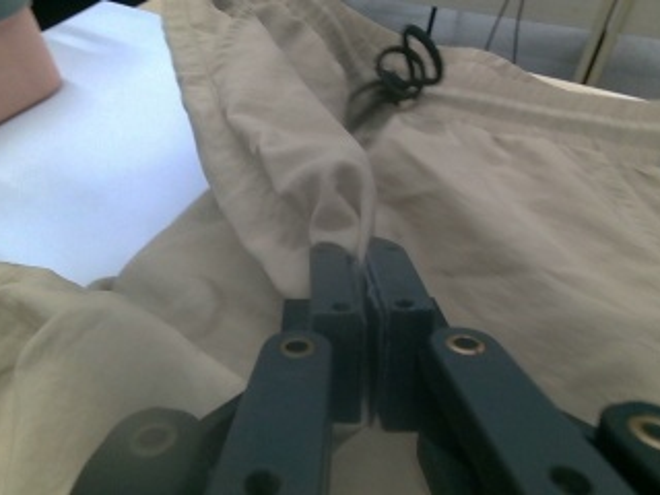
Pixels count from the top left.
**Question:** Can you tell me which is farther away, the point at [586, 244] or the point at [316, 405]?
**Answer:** the point at [586, 244]

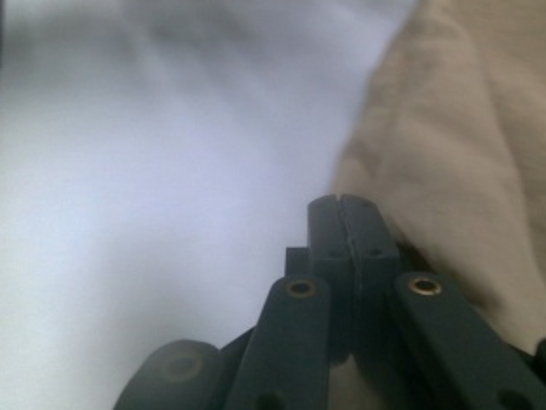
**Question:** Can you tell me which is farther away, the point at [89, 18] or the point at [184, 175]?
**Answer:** the point at [89, 18]

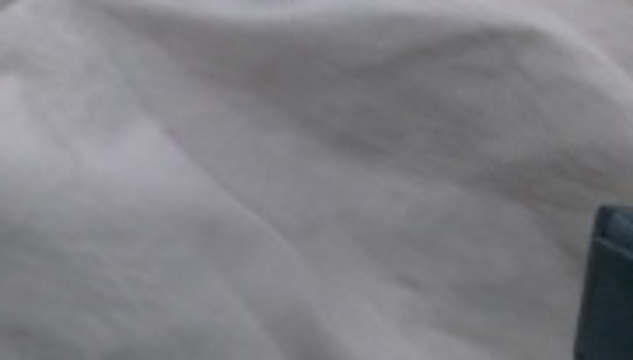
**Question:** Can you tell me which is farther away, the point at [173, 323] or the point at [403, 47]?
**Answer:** the point at [403, 47]

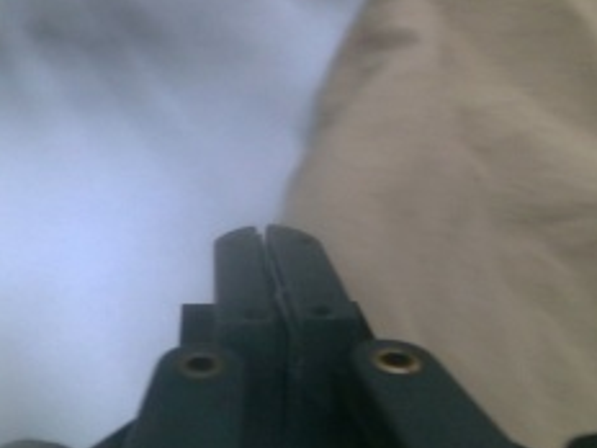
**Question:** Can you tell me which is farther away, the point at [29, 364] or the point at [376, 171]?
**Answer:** the point at [376, 171]

